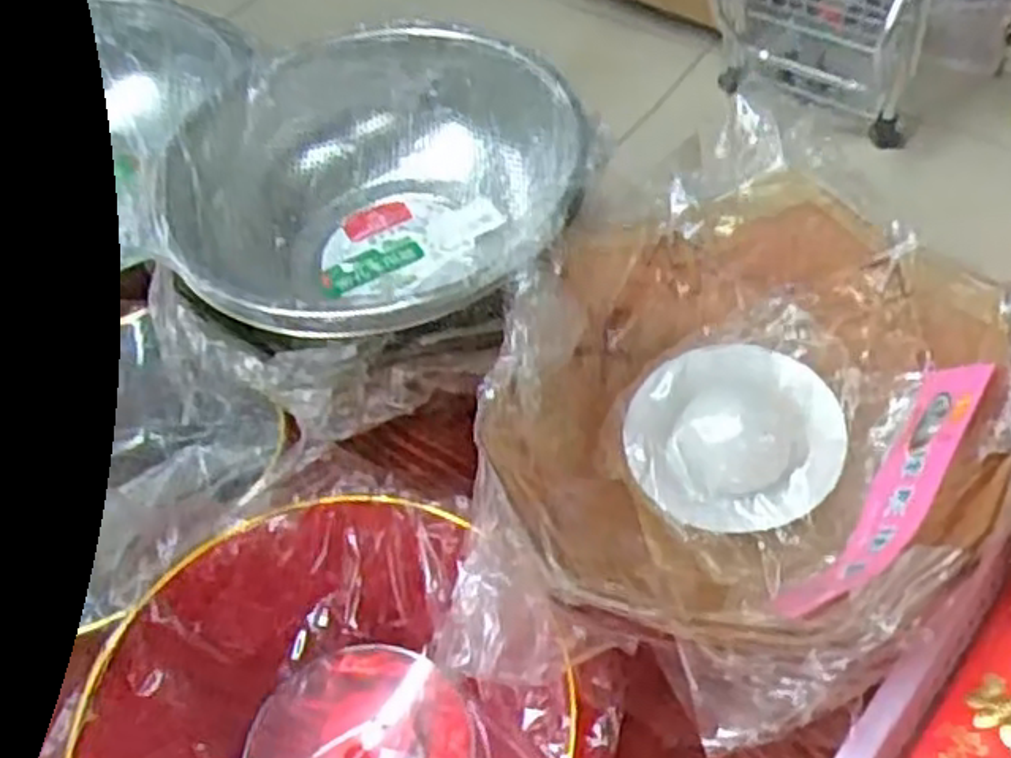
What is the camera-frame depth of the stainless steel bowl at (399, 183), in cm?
62.1
